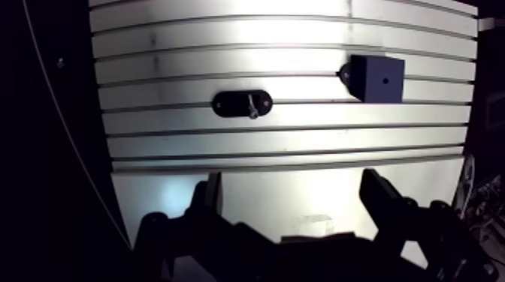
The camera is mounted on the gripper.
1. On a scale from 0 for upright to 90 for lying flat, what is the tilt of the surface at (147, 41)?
about 90 deg
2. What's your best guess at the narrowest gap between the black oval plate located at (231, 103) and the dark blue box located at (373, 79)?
about 14 cm
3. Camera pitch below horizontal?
about 70 deg
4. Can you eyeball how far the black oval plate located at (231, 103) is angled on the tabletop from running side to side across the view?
about 1 deg
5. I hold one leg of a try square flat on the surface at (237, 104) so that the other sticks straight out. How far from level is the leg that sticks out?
about 72 deg
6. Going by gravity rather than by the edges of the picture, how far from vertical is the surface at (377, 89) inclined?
about 89 deg
